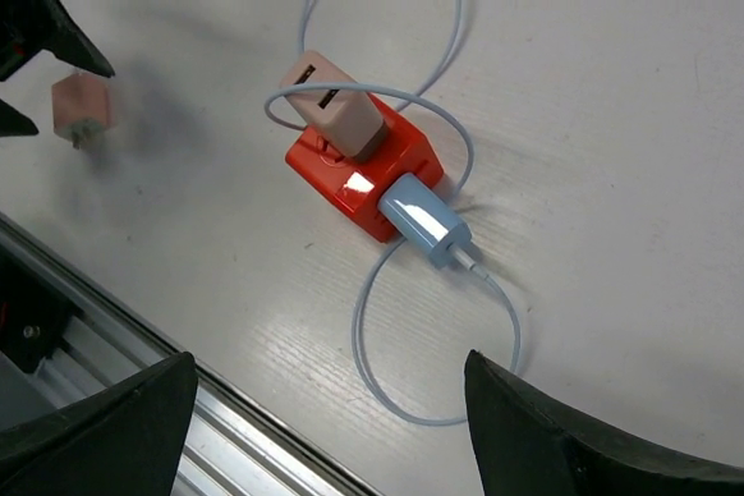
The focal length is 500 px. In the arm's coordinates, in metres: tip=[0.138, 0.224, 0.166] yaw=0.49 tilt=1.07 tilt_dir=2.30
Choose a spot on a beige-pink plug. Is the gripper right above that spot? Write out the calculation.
Beige-pink plug: pixel (348, 118)
Going straight down, the gripper lands at: (446, 372)
Error right in the image ≈ -0.022 m
Error up in the image ≈ 0.116 m
Image right, in the arm's axes = (cos(yaw), sin(yaw)) = (cos(0.49), sin(0.49)) = (0.882, 0.471)
Image up, in the arm's axes = (-sin(yaw), cos(yaw)) = (-0.471, 0.882)
Move = error right × image right + error up × image up = -0.022 × (0.882, 0.471) + 0.116 × (-0.471, 0.882) = (-0.074, 0.092) m
Goal = tip + move = (0.138, 0.224) + (-0.074, 0.092) = (0.064, 0.316) m
Length of the move = √((-0.074)² + 0.092²) = 0.118 m
Lined up (within 0.02 m)? 0.118 ≥ 0.02, so no
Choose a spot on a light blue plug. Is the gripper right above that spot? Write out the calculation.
Light blue plug: pixel (413, 207)
Going straight down, the gripper lands at: (446, 372)
Error right in the image ≈ -0.004 m
Error up in the image ≈ 0.085 m
Image right, in the arm's axes = (cos(yaw), sin(yaw)) = (cos(0.49), sin(0.49)) = (0.882, 0.471)
Image up, in the arm's axes = (-sin(yaw), cos(yaw)) = (-0.471, 0.882)
Move = error right × image right + error up × image up = -0.004 × (0.882, 0.471) + 0.085 × (-0.471, 0.882) = (-0.044, 0.073) m
Goal = tip + move = (0.138, 0.224) + (-0.044, 0.073) = (0.094, 0.297) m
Length of the move = √((-0.044)² + 0.073²) = 0.085 m
Lined up (within 0.02 m)? 0.085 ≥ 0.02, so no
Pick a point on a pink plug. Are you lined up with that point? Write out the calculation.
Pink plug: pixel (81, 99)
Going straight down, the gripper lands at: (446, 372)
Error right in the image ≈ -0.288 m
Error up in the image ≈ 0.221 m
Image right, in the arm's axes = (cos(yaw), sin(yaw)) = (cos(0.49), sin(0.49)) = (0.882, 0.471)
Image up, in the arm's axes = (-sin(yaw), cos(yaw)) = (-0.471, 0.882)
Move = error right × image right + error up × image up = -0.288 × (0.882, 0.471) + 0.221 × (-0.471, 0.882) = (-0.358, 0.059) m
Goal = tip + move = (0.138, 0.224) + (-0.358, 0.059) = (-0.220, 0.283) m
Length of the move = √((-0.358)² + 0.059²) = 0.363 m
Lined up (within 0.02 m)? 0.363 ≥ 0.02, so no
